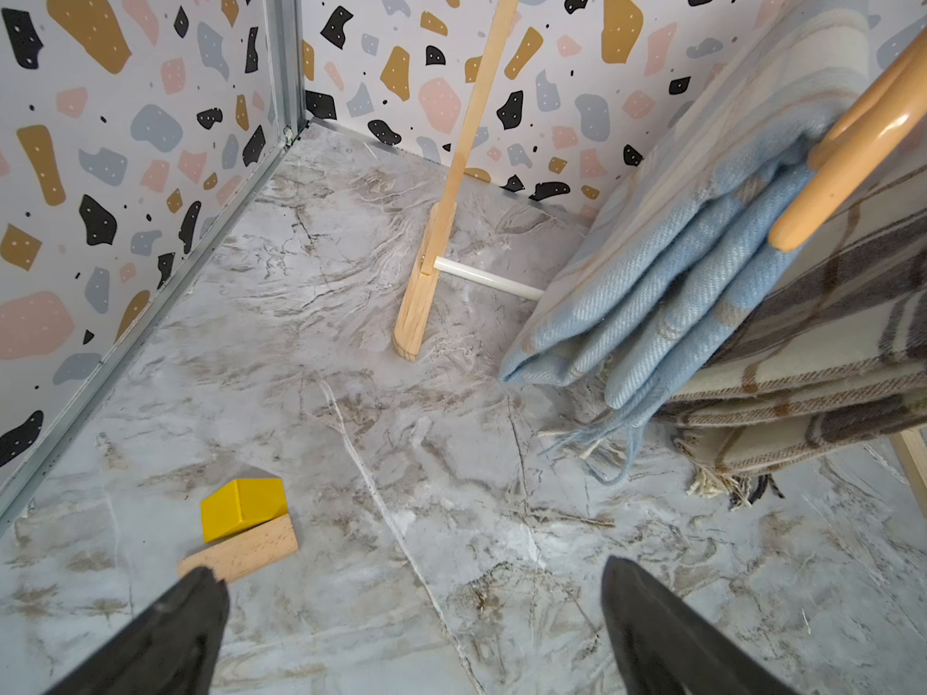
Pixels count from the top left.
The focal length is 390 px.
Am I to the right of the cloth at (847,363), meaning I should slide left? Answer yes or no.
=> no
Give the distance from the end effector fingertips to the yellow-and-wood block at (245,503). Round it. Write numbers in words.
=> twenty-two centimetres
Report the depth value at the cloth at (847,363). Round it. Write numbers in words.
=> twenty-three centimetres
